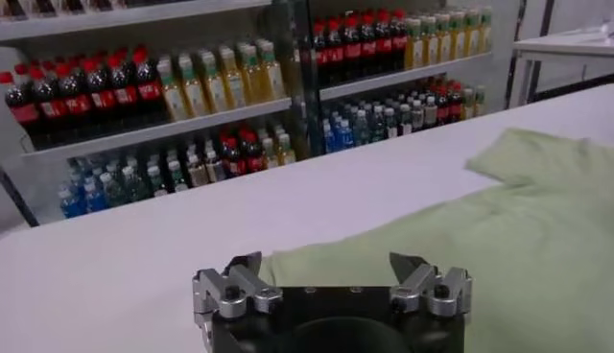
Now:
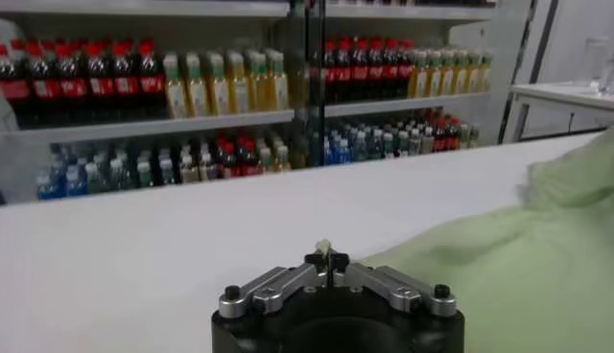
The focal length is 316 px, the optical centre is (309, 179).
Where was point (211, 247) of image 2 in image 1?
[201, 249]
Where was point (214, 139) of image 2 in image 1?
[218, 135]
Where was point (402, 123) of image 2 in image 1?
[403, 95]
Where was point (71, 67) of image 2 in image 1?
[72, 84]
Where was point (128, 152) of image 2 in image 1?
[137, 157]
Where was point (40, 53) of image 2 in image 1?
[42, 75]
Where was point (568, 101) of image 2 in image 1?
[574, 52]
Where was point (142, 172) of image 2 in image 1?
[153, 175]
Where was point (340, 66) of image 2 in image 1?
[331, 47]
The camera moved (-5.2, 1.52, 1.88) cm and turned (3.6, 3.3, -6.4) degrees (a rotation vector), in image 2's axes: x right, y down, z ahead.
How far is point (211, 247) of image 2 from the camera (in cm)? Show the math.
In image 1: (201, 249)
Lens distortion: small
Corrected for the turn = (201, 249) rotated by (-3.6, -3.3, 6.4) degrees = (170, 258)
Disparity in x = 170 − 211 = -41 px
Pixels from centre = 170 − 309 = -139 px
Depth = (focal length × move right − pixels from centre × move ahead) / disparity = (316 × (-5.2) − (-139) × 1.88) / (-41) = (-1643.2 − (-261.32)) / (-41) = -1381.88 / (-41) = 33.7 cm
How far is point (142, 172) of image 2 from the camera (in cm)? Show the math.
In image 1: (153, 175)
Lens distortion: small
Corrected for the turn = (153, 175) rotated by (-3.6, -3.3, 6.4) degrees = (130, 176)
Disparity in x = 130 − 142 = -12 px
Pixels from centre = 130 − 309 = -179 px
Depth = (focal length × move right − pixels from centre × move ahead) / disparity = (316 × (-5.2) − (-179) × 1.88) / (-12) = (-1643.2 − (-336.52)) / (-12) = -1306.68 / (-12) = 108.9 cm
